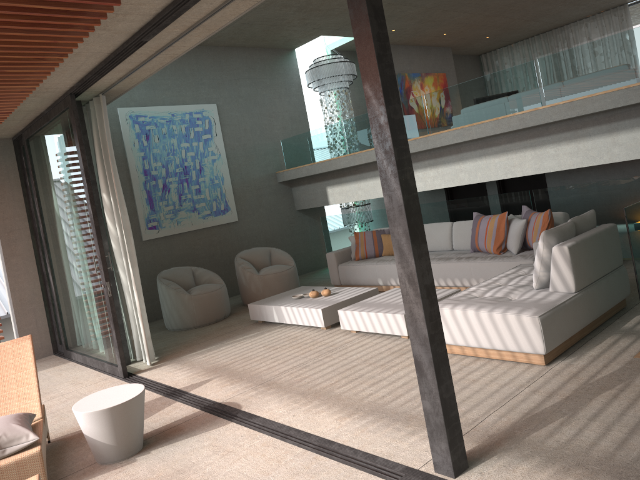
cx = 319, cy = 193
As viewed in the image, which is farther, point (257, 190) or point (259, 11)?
point (257, 190)

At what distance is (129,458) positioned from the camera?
3682 mm

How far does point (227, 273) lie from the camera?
930cm

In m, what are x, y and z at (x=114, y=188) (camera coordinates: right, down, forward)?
(-2.23, -0.06, 5.97)

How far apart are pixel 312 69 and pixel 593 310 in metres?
7.39

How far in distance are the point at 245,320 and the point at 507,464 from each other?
487 centimetres

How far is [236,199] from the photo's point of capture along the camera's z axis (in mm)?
9579

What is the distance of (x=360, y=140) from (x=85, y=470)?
6.19 m

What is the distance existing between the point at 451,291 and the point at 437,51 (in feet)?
28.7

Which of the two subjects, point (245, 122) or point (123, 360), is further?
point (245, 122)

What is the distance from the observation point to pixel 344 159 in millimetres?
8811

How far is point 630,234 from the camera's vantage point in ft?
12.9

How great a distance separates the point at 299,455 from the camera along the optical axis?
3273mm

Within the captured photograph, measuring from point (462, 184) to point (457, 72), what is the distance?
7587 mm

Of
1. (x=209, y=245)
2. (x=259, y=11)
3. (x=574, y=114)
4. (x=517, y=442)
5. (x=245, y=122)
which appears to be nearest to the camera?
(x=517, y=442)

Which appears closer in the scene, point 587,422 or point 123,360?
point 587,422

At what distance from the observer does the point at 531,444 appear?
2.88 m

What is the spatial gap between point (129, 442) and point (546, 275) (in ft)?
10.9

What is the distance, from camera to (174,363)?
5.77 meters

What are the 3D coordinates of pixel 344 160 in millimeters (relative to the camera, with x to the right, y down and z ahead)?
(384, -522, 8812)

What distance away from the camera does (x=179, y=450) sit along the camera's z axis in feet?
12.0

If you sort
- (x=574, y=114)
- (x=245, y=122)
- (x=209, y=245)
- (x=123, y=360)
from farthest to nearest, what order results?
(x=245, y=122) > (x=209, y=245) > (x=574, y=114) > (x=123, y=360)

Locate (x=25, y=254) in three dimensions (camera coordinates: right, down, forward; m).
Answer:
(-3.92, 0.80, 7.35)
